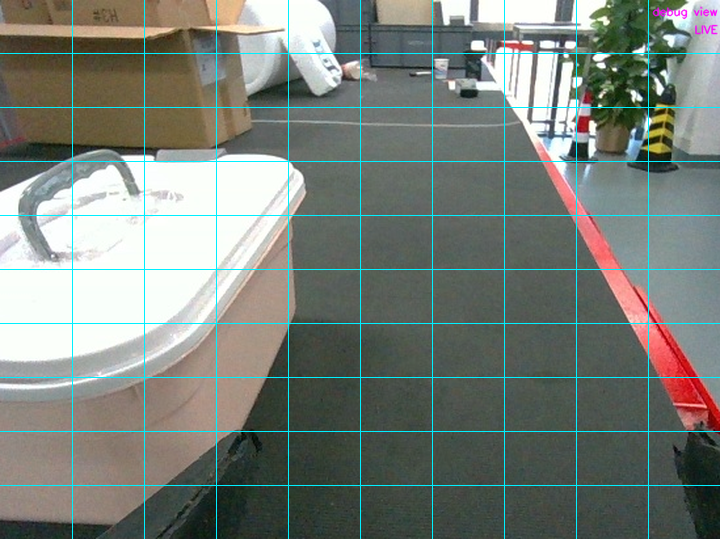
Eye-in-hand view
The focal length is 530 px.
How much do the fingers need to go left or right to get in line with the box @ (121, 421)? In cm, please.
left 16.3 centimeters
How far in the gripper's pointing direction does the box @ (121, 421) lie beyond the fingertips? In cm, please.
about 12.9 centimeters
